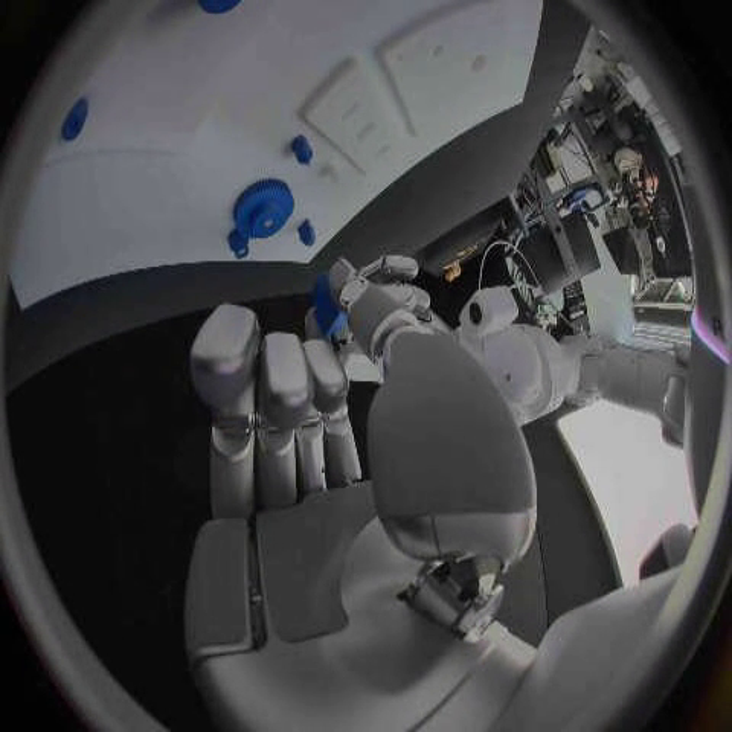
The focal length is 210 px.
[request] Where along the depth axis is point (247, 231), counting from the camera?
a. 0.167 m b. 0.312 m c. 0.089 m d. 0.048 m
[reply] a.
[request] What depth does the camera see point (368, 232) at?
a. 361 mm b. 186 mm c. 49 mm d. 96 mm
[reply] a.
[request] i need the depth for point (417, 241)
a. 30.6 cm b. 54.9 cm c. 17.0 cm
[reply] b.
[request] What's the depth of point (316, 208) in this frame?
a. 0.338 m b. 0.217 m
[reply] b.
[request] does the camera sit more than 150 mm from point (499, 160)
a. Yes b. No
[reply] a.
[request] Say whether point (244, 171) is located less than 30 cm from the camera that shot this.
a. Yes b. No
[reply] a.
